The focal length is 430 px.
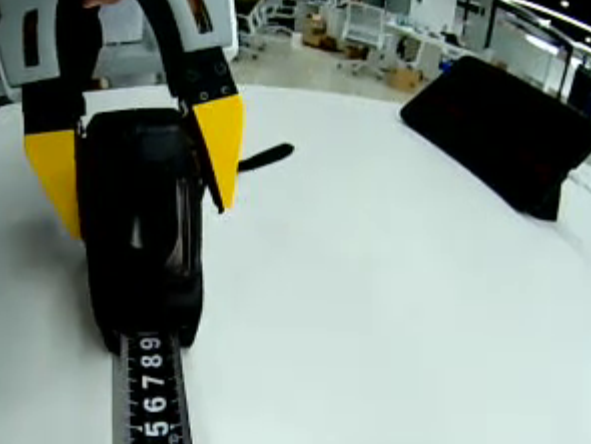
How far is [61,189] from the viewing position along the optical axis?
0.497ft

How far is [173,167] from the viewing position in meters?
0.151

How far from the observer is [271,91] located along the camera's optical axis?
0.527m

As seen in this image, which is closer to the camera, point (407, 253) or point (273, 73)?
point (407, 253)

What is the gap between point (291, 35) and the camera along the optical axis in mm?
4805

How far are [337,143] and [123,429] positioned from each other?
33.0cm

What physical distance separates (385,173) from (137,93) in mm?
330

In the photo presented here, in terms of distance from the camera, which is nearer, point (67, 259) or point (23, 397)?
point (23, 397)

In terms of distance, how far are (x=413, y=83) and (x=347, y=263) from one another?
13.334ft

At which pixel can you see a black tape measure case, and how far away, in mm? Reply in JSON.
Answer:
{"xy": [141, 215], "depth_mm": 147}

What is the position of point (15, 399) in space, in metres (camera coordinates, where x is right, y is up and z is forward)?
(-0.108, -0.066, 0.127)

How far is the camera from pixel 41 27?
0.463 ft

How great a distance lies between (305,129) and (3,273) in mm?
308

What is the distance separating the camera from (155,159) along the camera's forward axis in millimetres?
148

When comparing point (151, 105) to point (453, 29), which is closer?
point (151, 105)

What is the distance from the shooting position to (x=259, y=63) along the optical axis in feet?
12.086

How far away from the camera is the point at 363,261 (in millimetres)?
246

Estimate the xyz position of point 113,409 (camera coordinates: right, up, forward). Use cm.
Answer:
(-6.7, -6.9, 13.6)
